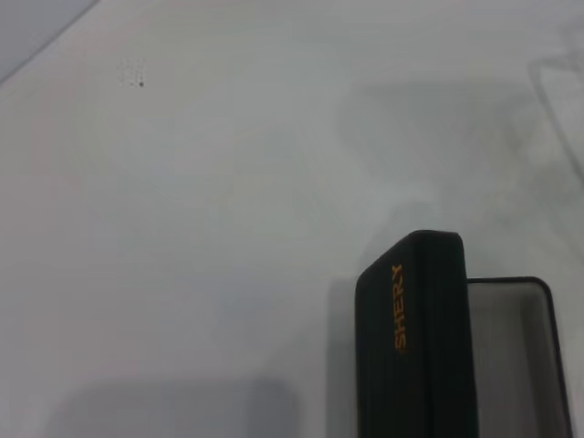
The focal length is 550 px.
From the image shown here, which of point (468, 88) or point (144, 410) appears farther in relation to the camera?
point (468, 88)

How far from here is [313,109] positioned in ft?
0.95

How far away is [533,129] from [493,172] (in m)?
0.03

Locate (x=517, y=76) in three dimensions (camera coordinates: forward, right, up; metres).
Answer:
(0.289, 0.119, 0.075)

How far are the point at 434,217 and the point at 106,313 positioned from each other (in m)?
0.16

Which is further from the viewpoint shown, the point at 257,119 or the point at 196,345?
the point at 257,119

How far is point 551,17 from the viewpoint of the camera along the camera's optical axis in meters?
0.30

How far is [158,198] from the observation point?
0.910 feet

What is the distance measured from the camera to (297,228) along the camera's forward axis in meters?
0.27

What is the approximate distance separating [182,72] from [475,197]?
16.7 centimetres

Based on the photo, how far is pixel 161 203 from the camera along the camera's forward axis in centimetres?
27.6

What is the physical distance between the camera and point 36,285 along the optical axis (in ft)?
0.87

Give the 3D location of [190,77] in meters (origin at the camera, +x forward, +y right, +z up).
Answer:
(0.303, -0.052, 0.078)

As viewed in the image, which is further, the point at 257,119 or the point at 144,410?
the point at 257,119

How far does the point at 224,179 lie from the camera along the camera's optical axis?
279 mm

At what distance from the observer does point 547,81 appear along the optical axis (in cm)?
28.6

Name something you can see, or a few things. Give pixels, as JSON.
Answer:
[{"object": "lid", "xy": [418, 340]}]

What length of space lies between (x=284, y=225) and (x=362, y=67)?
9.8cm
